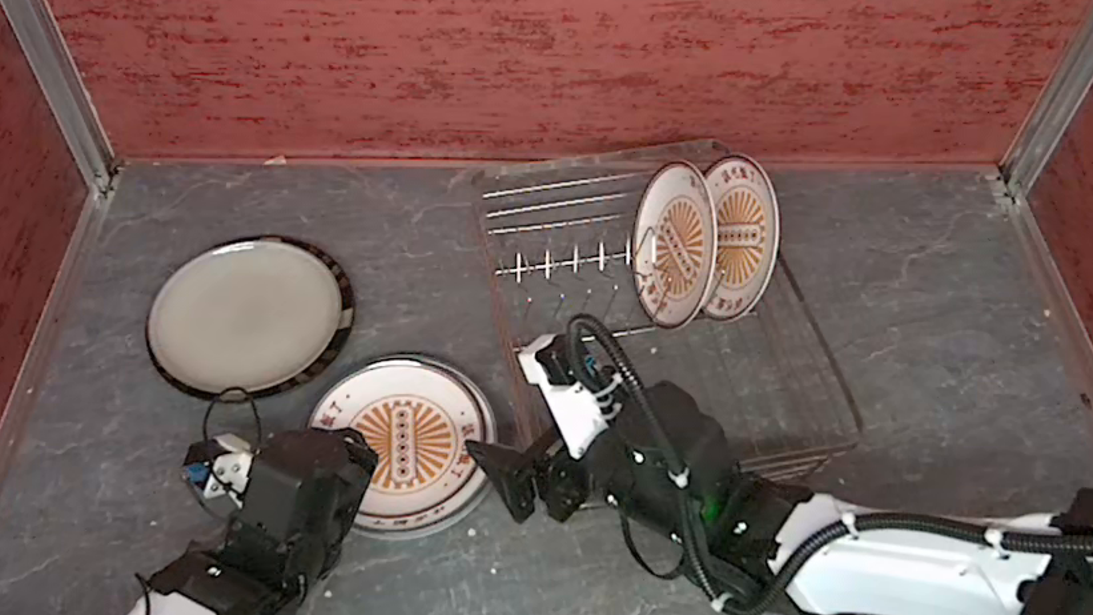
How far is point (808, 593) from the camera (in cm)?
61.5
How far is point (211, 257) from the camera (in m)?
1.113
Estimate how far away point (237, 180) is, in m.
1.237
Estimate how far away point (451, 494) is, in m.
0.913
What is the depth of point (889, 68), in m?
1.170
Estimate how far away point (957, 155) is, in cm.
128.7
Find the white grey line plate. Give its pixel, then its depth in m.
(256, 316), 1.057 m
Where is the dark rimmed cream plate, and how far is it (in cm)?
(238, 318), 105.6 cm
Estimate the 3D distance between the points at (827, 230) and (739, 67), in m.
0.231
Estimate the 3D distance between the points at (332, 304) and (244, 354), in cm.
10.8
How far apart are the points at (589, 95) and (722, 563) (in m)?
0.680
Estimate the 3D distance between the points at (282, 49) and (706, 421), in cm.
73.1
